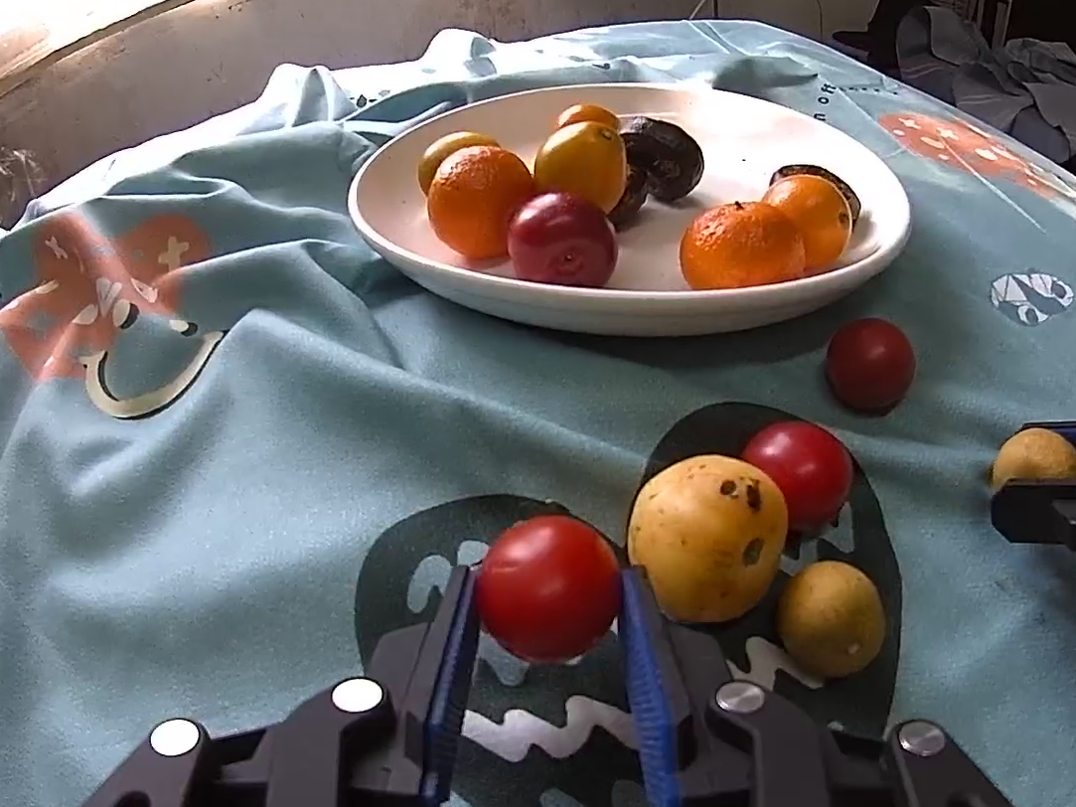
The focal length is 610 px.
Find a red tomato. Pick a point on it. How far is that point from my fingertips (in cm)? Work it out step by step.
Where the fingertips would meet: pixel (544, 585), depth ~ 13.1 cm
Red tomato: pixel (549, 585), depth ~ 11.1 cm
Forward = object depth - fingertip depth = 11.1 - 13.1 = -2.0 cm
Right of the fingertips ~ 0.1 cm
Down from the fingertips ~ -0.5 cm
Distance = sqrt(forward**2 + right**2 + down**2) = sqrt((-2.0)**2 + 0.1**2 + (-0.5)**2) = 2.1 cm
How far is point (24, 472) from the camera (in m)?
0.159
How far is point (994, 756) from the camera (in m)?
0.103
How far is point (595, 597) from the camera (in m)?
0.113
